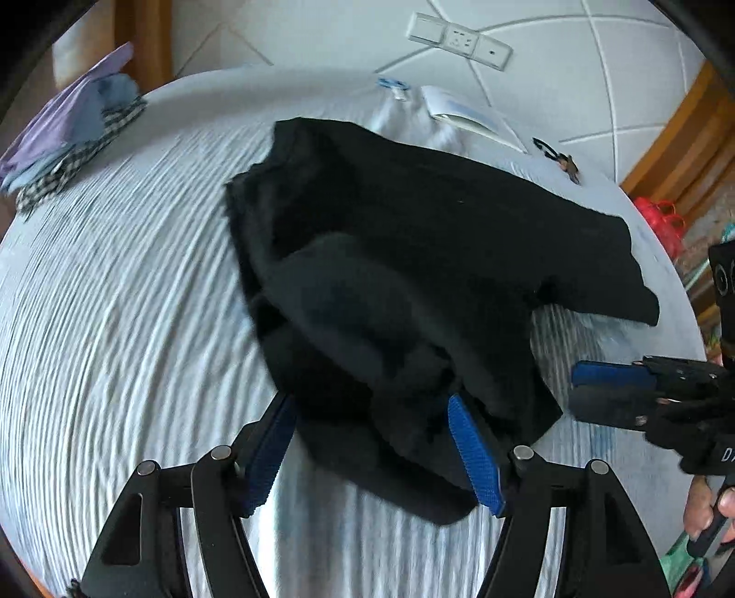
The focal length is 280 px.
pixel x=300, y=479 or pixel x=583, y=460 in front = Pixel x=300, y=479
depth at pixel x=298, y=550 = 10.5 cm
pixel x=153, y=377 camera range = 12.7 cm
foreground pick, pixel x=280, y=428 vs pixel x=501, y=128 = Pixel x=280, y=428
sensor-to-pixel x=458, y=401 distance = 10.9 cm
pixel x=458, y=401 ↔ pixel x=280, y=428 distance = 7.1 cm
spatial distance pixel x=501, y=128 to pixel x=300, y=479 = 56.7 cm
